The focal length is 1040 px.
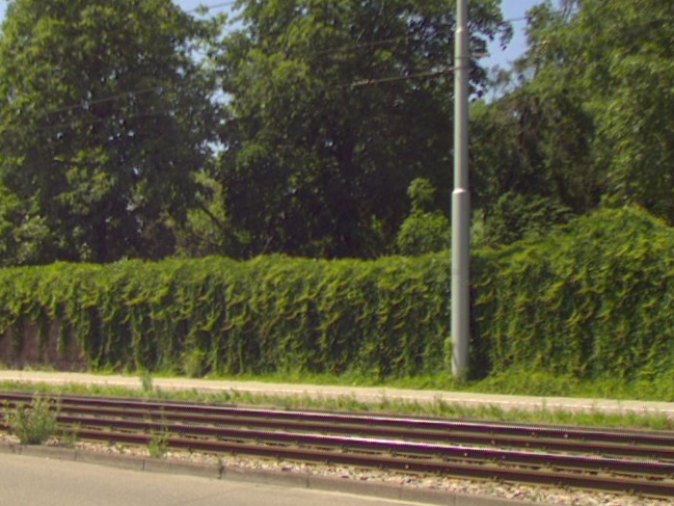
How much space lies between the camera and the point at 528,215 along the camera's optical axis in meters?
42.6

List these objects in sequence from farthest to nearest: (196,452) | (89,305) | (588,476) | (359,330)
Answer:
(89,305) > (359,330) > (196,452) > (588,476)

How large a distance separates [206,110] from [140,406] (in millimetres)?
15936

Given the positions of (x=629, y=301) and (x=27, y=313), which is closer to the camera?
(x=629, y=301)

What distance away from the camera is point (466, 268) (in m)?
22.0

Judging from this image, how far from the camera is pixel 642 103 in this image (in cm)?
2457

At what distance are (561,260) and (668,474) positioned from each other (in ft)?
33.3

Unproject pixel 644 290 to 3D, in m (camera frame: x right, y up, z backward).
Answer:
(5.49, -0.71, -20.71)

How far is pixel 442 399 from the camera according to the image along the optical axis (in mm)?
20238

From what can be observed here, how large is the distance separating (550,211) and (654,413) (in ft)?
82.8

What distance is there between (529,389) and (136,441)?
9873 mm

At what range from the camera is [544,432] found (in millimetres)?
15183

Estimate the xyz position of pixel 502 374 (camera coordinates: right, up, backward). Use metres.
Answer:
(3.17, -2.38, -21.73)

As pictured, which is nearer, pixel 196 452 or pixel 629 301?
pixel 196 452

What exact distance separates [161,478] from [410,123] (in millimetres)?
27692

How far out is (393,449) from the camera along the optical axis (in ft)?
42.5

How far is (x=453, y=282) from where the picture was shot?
2252 cm

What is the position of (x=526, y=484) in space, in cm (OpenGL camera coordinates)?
(176, -217, -1047)

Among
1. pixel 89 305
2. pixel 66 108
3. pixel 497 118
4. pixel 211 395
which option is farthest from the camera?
pixel 497 118

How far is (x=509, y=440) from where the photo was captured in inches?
546

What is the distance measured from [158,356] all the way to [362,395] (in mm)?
7249

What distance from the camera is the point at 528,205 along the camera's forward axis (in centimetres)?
4269

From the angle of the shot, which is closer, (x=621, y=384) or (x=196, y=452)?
(x=196, y=452)
